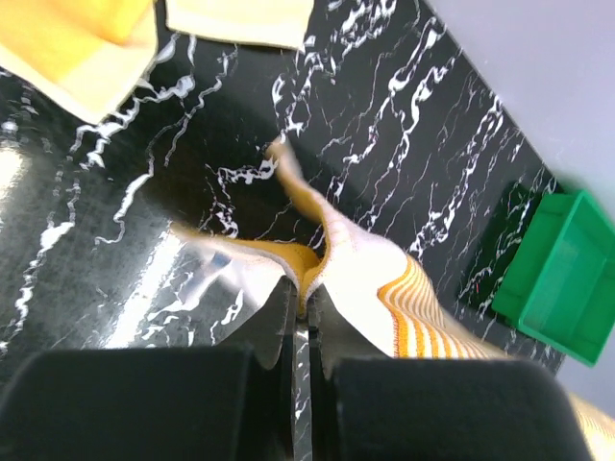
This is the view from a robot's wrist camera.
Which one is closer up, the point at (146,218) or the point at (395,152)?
The point at (146,218)
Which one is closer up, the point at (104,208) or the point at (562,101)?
The point at (104,208)
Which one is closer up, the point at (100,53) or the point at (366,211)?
The point at (100,53)
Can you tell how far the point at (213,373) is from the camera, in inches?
1.3 inches
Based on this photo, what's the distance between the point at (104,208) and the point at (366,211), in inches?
11.0 inches
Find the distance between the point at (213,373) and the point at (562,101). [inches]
22.5 inches
